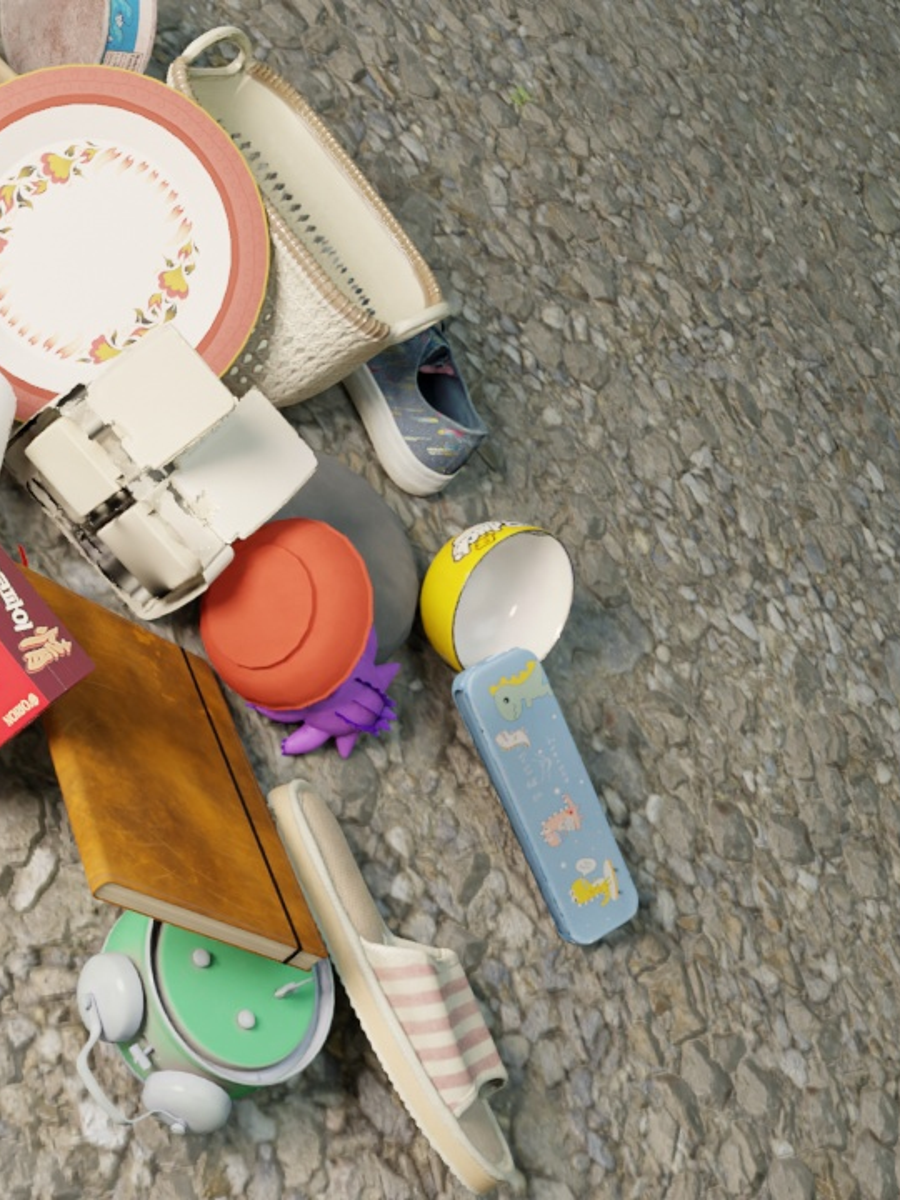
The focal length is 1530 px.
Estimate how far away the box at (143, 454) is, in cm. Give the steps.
Opposite edges: (76, 549), (254, 388)
True span across the view ~ 14.3 cm
Apparent span = sqrt((254 - 76)**2 + (549 - 388)**2) = 240 px
Depth = focal length * true span / apparent span = 1530 * 14.3 / 240 = 91.2 cm
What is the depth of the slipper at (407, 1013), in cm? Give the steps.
Opposite edges: (303, 780), (504, 1184)
True span across the view ~ 26.8 cm
Apparent span = sqrt((504 - 303)**2 + (1184 - 780)**2) = 451 px
Depth = focal length * true span / apparent span = 1530 * 26.8 / 451 = 90.9 cm
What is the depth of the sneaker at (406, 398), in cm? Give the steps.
Opposite edges: (381, 350), (447, 486)
True span across the view ~ 11.6 cm
Apparent span = sqrt((447 - 381)**2 + (486 - 350)**2) = 151 px
Depth = focal length * true span / apparent span = 1530 * 11.6 / 151 = 117.5 cm
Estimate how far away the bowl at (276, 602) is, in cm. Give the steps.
Opposite edges: (286, 520), (286, 709)
True span across the view ~ 11.7 cm
Apparent span = 709 - 520 = 189 px
Depth = focal length * true span / apparent span = 1530 * 11.7 / 189 = 94.7 cm
